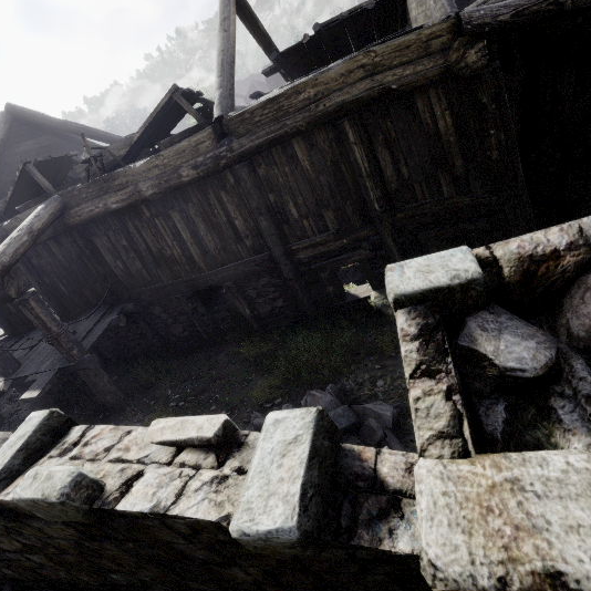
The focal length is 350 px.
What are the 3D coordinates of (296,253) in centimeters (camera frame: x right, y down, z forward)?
(3, -97, 813)

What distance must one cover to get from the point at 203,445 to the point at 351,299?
6.22 meters

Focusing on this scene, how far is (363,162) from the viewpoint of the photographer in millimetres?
6670

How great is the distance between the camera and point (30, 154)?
43.4 feet

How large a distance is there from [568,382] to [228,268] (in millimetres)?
7800

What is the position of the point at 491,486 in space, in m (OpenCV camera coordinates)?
(0.73, 0.71, 1.32)

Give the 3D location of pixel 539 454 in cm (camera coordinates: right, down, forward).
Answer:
(93, 60, 135)

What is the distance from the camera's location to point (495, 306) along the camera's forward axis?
1.79m

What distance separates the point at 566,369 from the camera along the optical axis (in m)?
1.62

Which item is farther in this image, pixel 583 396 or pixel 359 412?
pixel 359 412

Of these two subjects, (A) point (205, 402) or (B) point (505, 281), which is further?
(A) point (205, 402)

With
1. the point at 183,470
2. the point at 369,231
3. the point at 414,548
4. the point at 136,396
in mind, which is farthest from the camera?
the point at 136,396

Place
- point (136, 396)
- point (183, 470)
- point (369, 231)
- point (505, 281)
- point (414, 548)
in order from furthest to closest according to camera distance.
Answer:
point (136, 396) → point (369, 231) → point (183, 470) → point (414, 548) → point (505, 281)

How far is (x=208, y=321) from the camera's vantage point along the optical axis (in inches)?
395

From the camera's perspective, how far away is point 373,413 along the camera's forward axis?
5.59 metres

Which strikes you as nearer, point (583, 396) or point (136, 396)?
point (583, 396)

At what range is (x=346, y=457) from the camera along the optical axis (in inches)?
105

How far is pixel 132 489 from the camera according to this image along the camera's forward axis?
2531mm

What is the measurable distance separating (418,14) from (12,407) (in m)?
16.2

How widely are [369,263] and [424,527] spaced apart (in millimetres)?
6910

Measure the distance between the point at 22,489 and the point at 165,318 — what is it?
7.78 meters

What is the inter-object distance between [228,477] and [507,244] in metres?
2.29

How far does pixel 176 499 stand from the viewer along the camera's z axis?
93.5 inches
